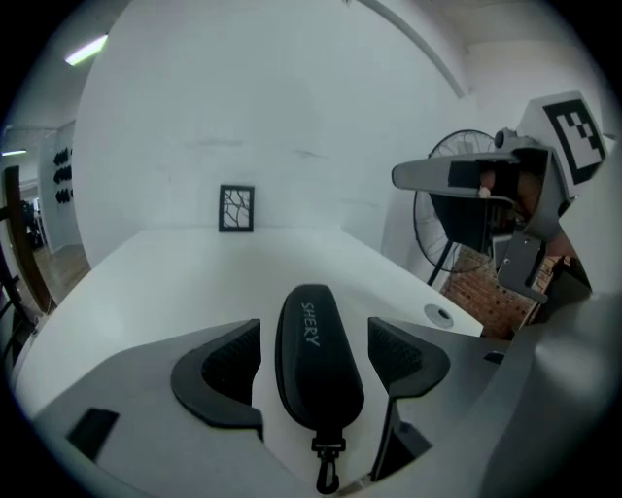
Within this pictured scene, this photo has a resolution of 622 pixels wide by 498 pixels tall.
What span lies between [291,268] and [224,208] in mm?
309

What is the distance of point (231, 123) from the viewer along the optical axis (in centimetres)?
34.4

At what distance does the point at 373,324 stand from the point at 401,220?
0.894 m

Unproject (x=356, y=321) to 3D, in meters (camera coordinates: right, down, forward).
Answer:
(0.064, 0.110, 0.203)

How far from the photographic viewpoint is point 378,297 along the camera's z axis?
0.263 meters

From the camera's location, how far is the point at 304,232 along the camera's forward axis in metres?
0.535

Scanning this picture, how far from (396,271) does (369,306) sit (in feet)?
0.613

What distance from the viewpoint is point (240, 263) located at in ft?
0.965

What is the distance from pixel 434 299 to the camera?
269 mm

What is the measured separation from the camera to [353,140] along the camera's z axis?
0.516 meters

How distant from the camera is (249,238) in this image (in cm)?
41.1

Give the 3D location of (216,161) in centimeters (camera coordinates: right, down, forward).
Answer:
(-30.9, -27.5, 37.6)

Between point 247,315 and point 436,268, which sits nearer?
point 247,315

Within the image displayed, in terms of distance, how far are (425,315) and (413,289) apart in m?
0.087

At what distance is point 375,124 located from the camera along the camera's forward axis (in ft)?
1.704

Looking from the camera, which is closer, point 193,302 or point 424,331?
point 424,331

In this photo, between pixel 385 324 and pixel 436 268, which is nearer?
pixel 385 324

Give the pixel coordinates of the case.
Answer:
(316, 341)
